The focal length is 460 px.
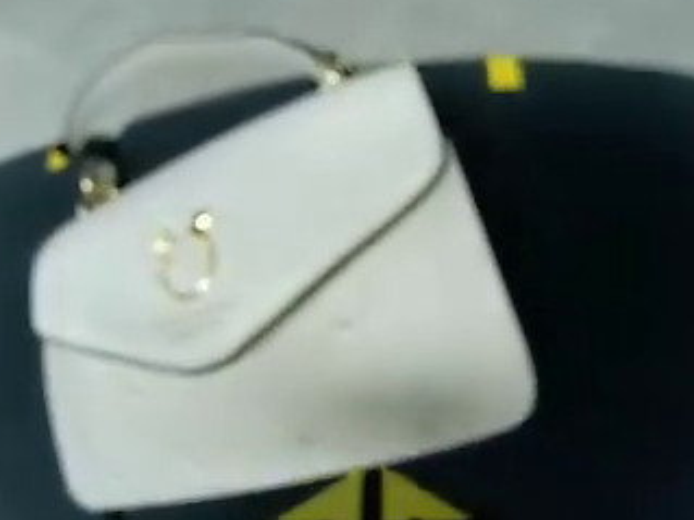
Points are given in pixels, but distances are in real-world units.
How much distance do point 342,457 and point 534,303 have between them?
10.2 cm

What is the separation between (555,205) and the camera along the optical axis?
18.2 centimetres

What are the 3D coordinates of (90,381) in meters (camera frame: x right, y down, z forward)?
(-0.106, 0.048, 0.165)

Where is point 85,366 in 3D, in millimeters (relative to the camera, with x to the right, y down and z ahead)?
(-108, 42, 166)

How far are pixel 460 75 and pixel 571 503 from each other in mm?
201

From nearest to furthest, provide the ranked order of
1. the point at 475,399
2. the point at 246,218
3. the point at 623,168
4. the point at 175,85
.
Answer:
the point at 475,399, the point at 246,218, the point at 623,168, the point at 175,85

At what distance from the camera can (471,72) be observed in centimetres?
19.5

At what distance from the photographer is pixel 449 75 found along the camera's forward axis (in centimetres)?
19.8

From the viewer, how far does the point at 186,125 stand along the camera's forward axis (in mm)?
231

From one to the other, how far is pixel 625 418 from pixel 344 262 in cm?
14.1

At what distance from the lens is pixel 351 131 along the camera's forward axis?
0.15 meters

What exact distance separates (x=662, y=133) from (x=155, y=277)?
0.22 meters

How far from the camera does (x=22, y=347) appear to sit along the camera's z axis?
25.6 cm

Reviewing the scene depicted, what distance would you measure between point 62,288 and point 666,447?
0.913ft

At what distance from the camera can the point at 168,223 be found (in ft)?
0.53

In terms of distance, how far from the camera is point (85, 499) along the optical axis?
0.16 m

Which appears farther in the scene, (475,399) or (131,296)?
(131,296)

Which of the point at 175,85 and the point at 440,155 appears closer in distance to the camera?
the point at 440,155

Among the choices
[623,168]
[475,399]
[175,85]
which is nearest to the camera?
[475,399]

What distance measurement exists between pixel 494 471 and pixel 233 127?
0.671 ft

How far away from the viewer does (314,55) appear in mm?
209

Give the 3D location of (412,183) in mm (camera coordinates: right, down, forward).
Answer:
(19, -23, 137)

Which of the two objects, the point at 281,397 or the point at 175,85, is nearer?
the point at 281,397
